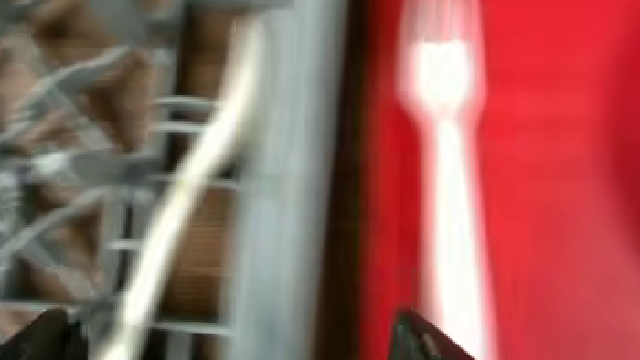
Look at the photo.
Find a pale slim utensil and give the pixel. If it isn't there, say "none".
(181, 201)

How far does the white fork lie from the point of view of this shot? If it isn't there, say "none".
9.1 inches

